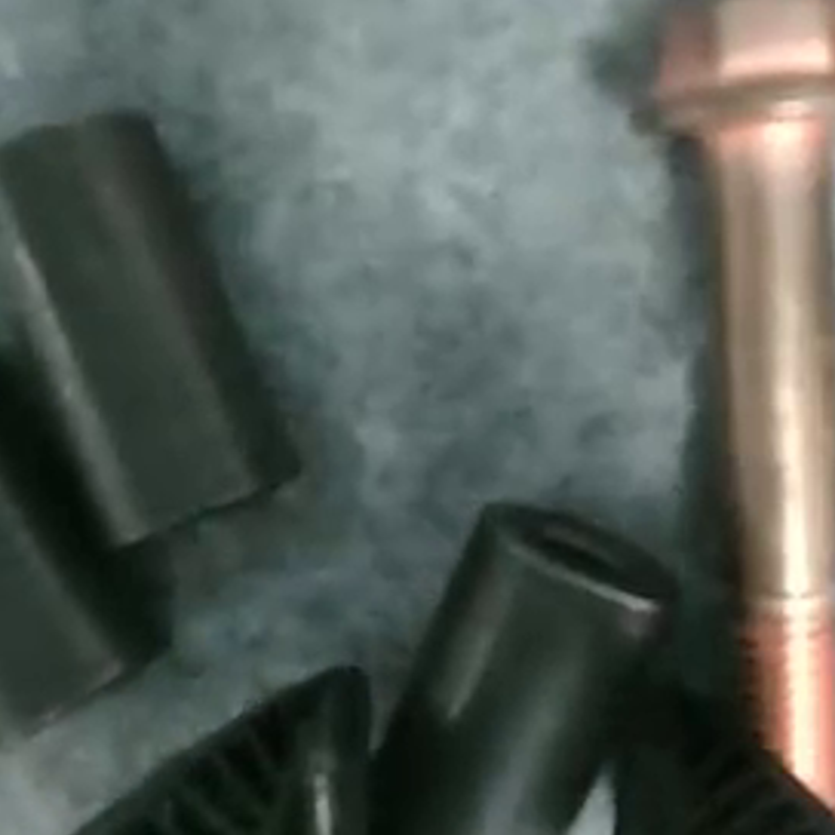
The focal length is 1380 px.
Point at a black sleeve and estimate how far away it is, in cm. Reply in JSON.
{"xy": [526, 655], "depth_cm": 10.7}
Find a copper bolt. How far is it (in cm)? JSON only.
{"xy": [781, 336], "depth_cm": 10.5}
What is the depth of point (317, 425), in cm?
12.3
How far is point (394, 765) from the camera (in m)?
0.113
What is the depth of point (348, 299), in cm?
12.0
